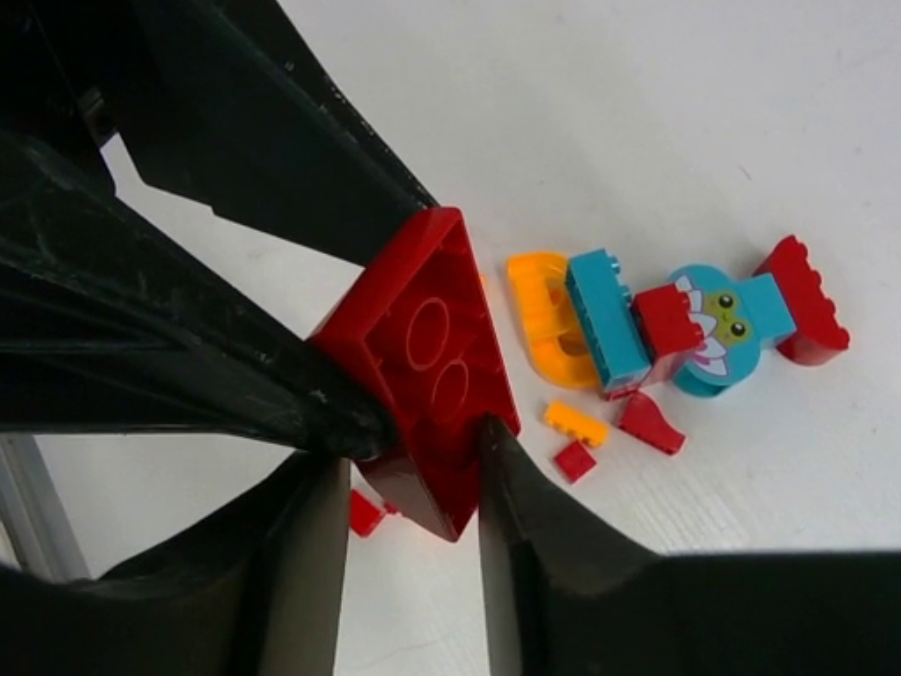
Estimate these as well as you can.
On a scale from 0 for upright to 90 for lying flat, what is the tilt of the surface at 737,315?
88 deg

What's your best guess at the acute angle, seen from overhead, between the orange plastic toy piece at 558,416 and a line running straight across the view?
27 deg

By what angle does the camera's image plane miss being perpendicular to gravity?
18 deg

